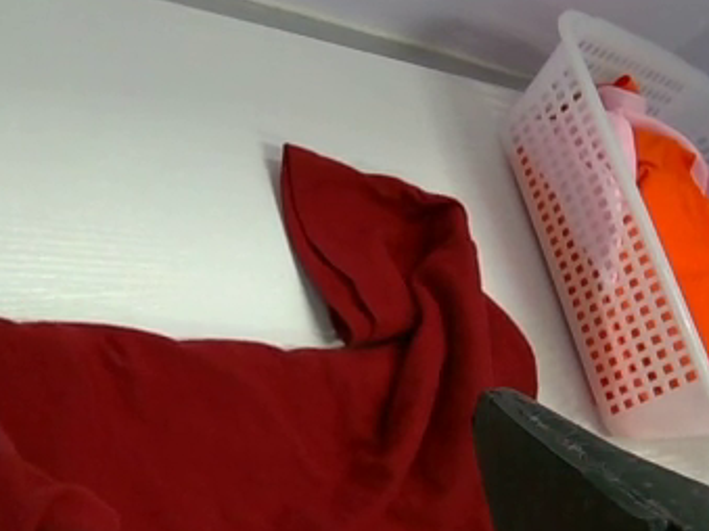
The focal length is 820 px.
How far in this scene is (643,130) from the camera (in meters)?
0.676

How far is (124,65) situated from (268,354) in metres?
0.188

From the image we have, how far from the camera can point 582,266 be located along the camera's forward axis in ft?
2.044

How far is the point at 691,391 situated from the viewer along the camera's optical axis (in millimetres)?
537

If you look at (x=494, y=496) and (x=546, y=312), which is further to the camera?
(x=546, y=312)

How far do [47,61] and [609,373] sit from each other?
42.8 centimetres

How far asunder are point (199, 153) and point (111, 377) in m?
0.166

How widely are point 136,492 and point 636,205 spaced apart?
39.1 centimetres

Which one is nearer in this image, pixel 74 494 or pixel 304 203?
pixel 74 494

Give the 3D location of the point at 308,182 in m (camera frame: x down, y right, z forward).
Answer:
(-0.051, -0.030, 0.512)

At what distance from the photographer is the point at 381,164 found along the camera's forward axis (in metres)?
0.586

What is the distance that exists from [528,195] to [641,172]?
0.278 feet

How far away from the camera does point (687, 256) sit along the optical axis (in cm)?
64.2

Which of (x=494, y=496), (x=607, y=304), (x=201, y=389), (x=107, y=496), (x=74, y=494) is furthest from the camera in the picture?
(x=607, y=304)

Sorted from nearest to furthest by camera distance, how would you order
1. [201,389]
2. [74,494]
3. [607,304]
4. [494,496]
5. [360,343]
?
[494,496] → [74,494] → [201,389] → [360,343] → [607,304]

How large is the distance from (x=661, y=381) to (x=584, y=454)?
483mm

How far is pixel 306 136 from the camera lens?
0.545 m

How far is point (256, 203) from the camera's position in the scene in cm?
48.4

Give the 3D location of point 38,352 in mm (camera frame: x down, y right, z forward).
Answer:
(37, -134, 332)

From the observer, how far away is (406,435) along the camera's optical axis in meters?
0.439

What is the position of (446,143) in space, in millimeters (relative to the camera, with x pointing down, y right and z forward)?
(-94, 70, 656)

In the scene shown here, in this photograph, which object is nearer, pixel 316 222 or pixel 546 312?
pixel 316 222

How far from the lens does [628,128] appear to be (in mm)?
633
